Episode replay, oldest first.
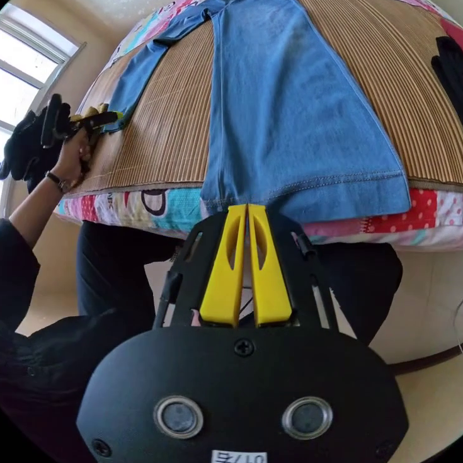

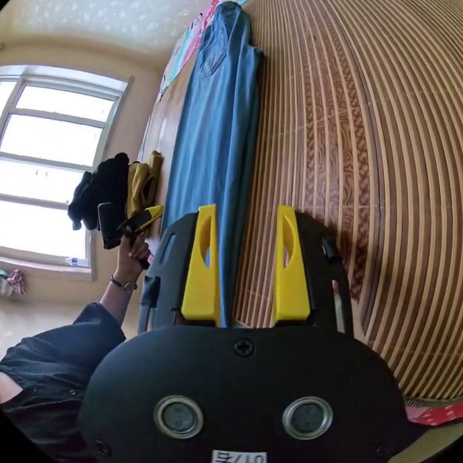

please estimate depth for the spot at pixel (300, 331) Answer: That's 5.0cm.
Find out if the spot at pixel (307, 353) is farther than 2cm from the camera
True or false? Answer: True
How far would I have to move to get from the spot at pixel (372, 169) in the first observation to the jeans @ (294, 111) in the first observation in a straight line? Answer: Around 12.1cm.
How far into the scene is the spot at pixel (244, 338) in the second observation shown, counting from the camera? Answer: The spot at pixel (244, 338) in the second observation shown sits about 5.0cm away.
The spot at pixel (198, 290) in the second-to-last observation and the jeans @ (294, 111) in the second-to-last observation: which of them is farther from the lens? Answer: The jeans @ (294, 111) in the second-to-last observation, it's more distant.
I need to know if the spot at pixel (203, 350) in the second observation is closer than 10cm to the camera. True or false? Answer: True
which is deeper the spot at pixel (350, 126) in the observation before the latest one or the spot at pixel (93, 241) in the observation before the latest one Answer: The spot at pixel (93, 241) in the observation before the latest one is deeper.
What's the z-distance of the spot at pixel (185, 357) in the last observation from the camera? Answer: It's 4.6cm away.
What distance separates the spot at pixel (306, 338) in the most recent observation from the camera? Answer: I'd estimate 4.8cm.
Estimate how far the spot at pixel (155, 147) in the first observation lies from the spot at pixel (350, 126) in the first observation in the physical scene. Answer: Somewhere around 31.2cm.
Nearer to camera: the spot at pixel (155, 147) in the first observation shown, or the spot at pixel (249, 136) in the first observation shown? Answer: I'd say the spot at pixel (249, 136) in the first observation shown.
